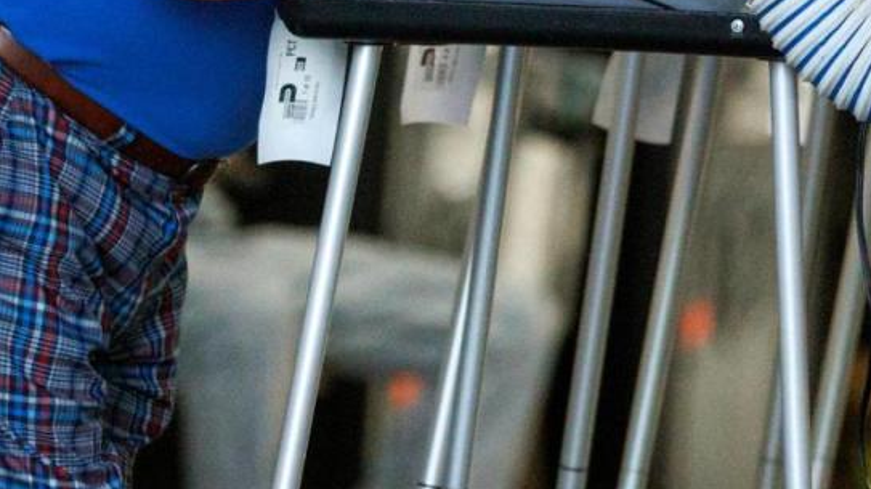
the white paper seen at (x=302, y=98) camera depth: 3.6m
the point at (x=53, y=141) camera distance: 4.1m
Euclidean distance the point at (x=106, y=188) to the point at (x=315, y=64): 0.6m
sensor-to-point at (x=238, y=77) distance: 4.0m
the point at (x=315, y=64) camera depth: 3.6m
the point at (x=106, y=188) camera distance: 4.1m
